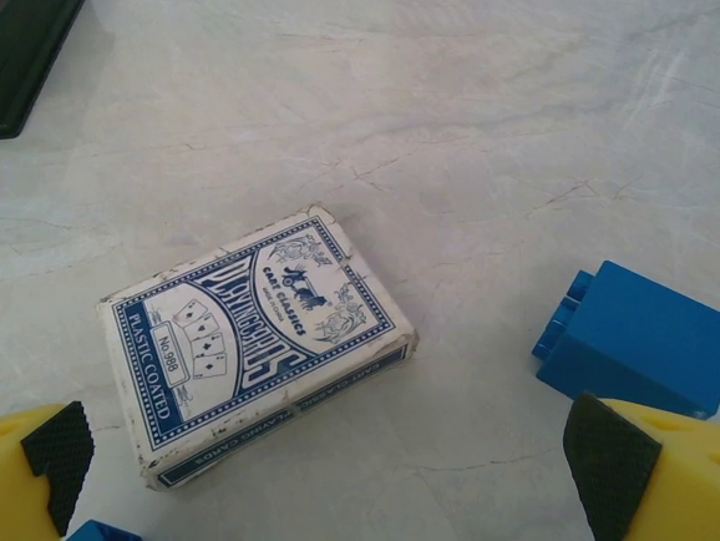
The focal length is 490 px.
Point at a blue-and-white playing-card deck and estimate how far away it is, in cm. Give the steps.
Location: (255, 342)
Edges: (121, 404), (367, 265)
Apparent size = √((367 − 121)² + (404 − 265)²) = 283 px
Real size ≈ 8.9 cm
Depth = focal length × real size ÷ apparent size = 490 × 8.9 ÷ 283 = 15.4 cm
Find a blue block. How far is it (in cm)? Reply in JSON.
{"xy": [639, 339], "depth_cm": 13.4}
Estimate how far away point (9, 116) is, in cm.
25.7
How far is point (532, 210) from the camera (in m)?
0.205
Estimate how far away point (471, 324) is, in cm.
17.5
